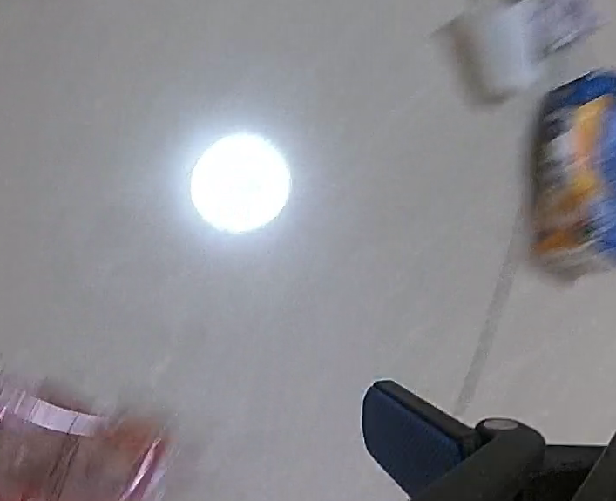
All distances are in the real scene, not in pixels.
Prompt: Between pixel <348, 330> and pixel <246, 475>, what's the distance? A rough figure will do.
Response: 8 cm

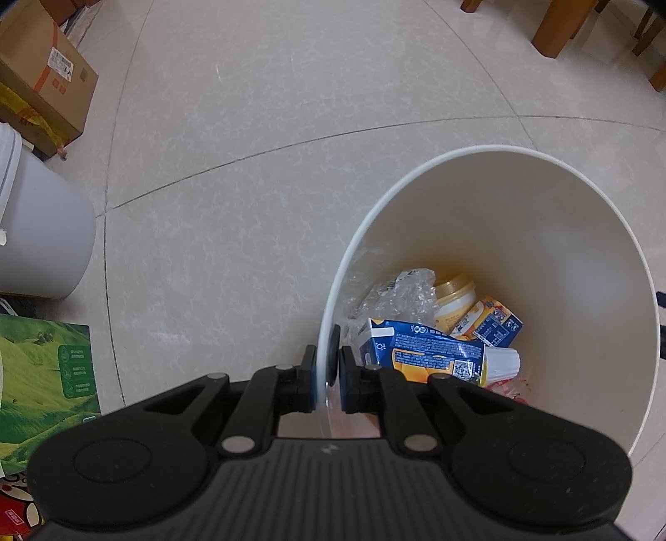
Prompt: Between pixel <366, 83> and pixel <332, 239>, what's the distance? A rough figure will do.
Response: 29 cm

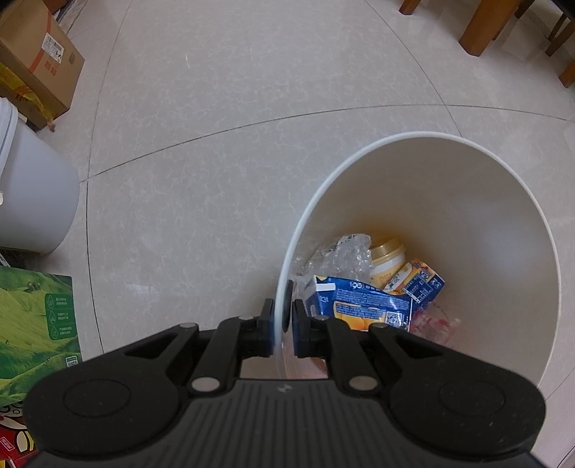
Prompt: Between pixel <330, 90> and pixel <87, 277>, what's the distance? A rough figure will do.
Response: 57 cm

